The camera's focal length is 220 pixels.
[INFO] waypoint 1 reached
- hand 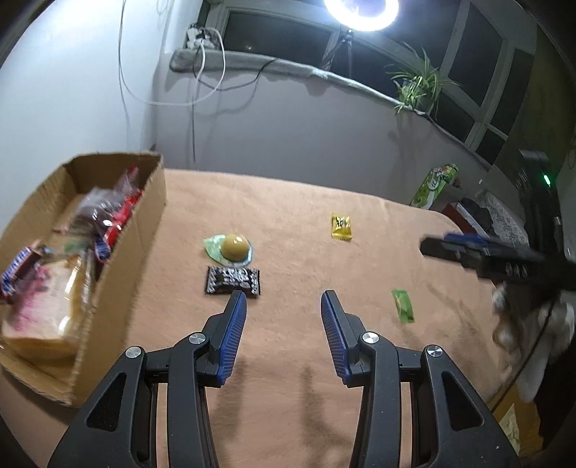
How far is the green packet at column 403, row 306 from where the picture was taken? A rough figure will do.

22 centimetres

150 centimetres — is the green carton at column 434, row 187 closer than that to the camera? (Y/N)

Y

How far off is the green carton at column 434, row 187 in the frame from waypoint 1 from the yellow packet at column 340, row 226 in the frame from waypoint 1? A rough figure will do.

79 centimetres

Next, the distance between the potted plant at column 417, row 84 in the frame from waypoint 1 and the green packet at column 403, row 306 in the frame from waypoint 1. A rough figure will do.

73 centimetres

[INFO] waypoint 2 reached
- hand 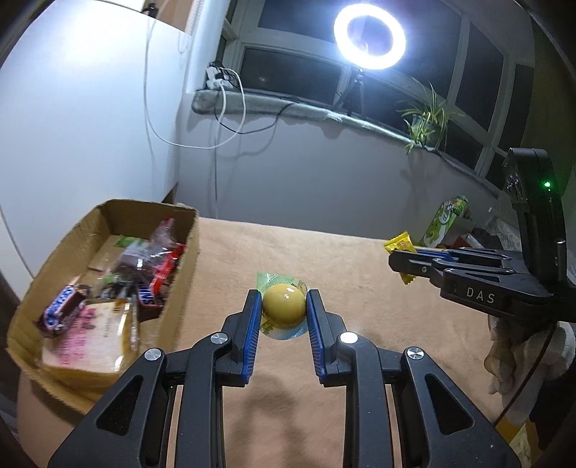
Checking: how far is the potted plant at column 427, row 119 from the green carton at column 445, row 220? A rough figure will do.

45 centimetres

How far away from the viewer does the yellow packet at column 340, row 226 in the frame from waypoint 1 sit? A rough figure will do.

29 centimetres

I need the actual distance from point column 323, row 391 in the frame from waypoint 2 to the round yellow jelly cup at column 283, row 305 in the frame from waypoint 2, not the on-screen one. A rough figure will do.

14 centimetres

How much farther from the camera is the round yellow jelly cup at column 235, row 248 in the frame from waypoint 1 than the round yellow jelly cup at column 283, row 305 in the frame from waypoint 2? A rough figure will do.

10 centimetres

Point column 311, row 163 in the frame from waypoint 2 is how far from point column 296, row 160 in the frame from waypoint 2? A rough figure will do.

5 centimetres

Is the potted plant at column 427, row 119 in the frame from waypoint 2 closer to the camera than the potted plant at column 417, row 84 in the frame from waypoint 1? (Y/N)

N

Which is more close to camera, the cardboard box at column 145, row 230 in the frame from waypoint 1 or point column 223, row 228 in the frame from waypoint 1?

the cardboard box at column 145, row 230 in the frame from waypoint 1

